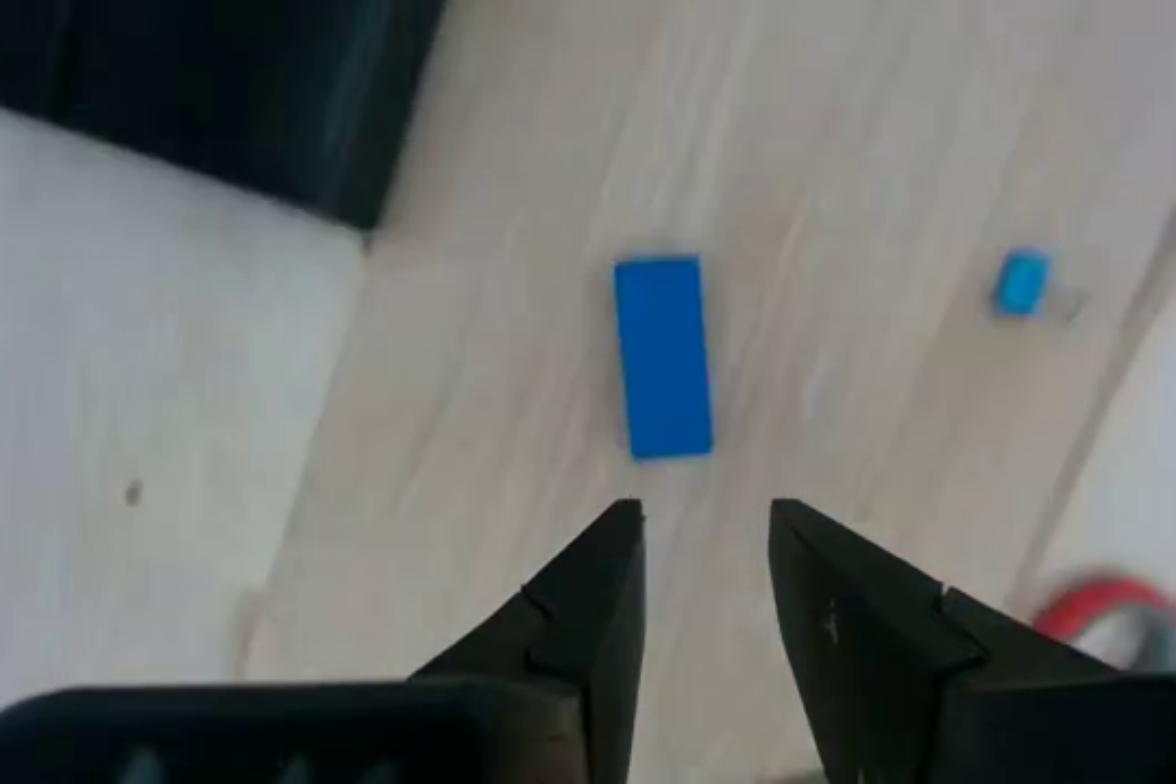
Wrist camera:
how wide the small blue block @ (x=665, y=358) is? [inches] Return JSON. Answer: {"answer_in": 0.8}
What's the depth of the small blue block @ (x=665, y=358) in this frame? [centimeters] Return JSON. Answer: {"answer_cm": 16.9}
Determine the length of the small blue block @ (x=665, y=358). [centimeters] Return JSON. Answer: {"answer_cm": 4.8}
